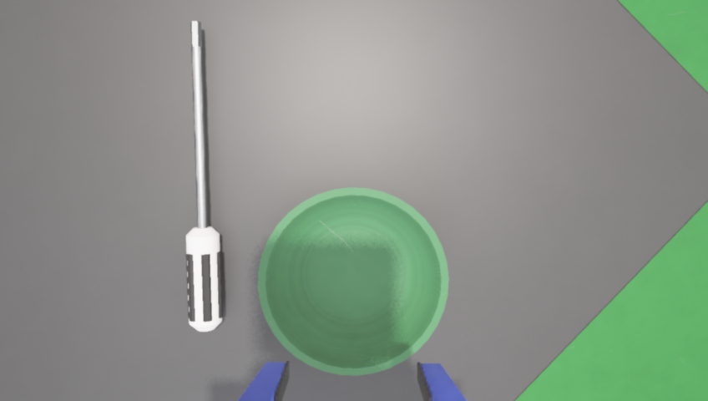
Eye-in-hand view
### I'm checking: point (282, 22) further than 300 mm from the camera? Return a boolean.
false

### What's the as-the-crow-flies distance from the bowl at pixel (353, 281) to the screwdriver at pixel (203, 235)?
approx. 65 mm

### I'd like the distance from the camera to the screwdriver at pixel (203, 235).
approx. 193 mm

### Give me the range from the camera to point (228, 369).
approx. 211 mm

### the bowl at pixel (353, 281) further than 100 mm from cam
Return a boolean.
true

